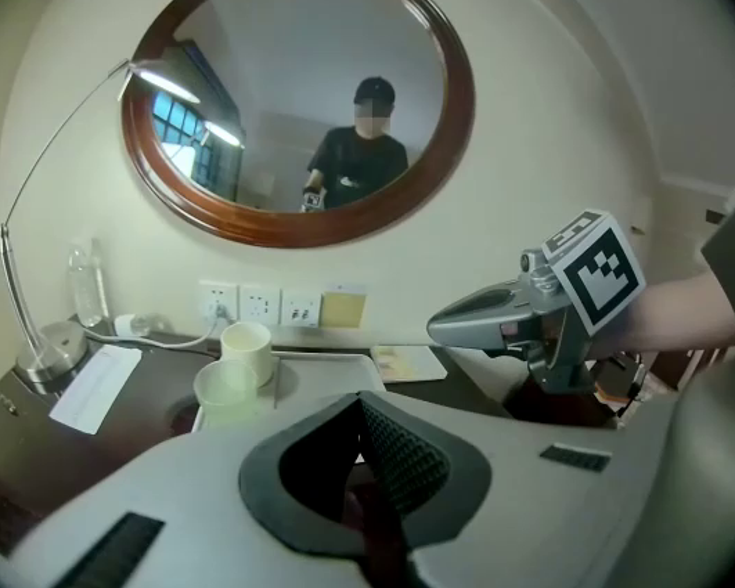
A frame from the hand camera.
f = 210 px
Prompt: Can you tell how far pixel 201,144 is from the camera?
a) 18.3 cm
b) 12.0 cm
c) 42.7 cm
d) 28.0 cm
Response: d

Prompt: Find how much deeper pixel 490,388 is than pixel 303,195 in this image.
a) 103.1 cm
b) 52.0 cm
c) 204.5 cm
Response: b

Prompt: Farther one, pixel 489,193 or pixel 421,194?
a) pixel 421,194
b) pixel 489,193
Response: b

